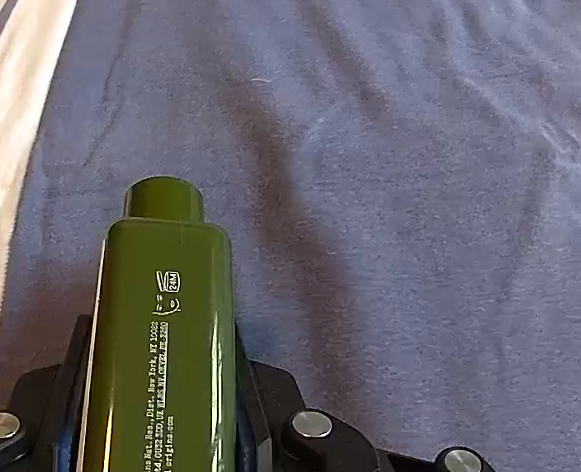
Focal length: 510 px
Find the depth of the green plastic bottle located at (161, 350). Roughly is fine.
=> 8 centimeters
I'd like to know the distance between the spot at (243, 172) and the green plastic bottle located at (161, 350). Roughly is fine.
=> 9 centimeters
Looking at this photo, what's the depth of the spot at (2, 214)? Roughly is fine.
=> 15 centimeters
